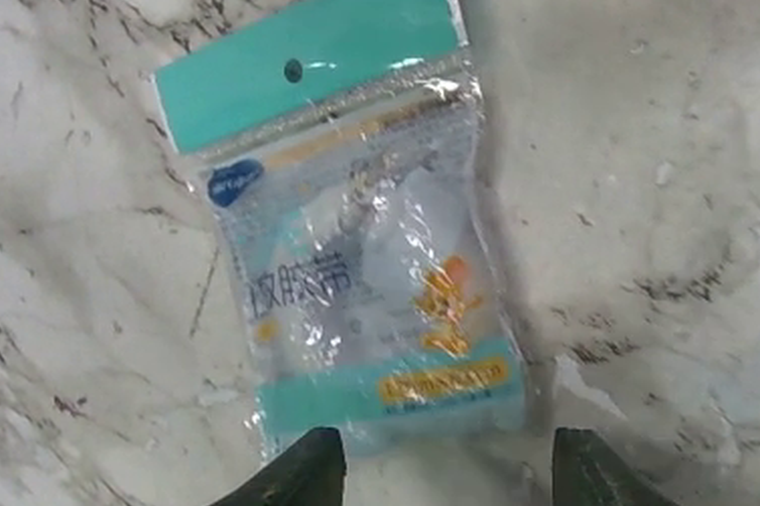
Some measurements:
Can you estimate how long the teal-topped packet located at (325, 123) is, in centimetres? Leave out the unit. 9.4
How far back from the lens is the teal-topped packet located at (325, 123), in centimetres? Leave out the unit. 17.1
